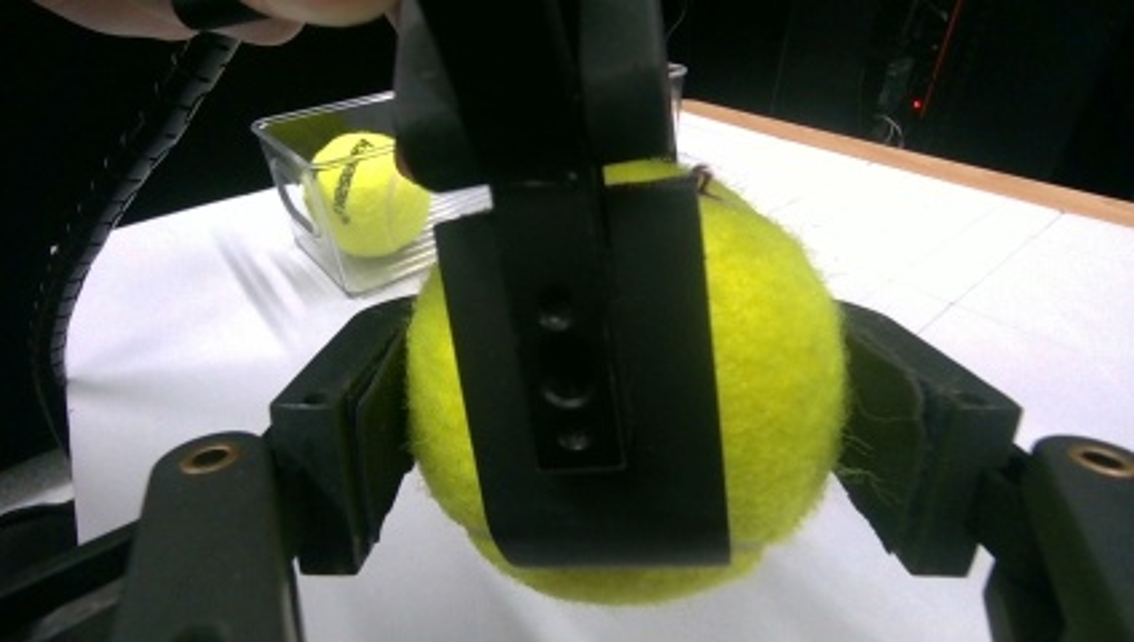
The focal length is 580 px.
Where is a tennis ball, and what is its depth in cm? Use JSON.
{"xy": [373, 201], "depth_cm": 28.3}
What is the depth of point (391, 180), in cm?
28.4
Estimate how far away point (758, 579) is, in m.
0.167
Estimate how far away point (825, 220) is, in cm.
35.0
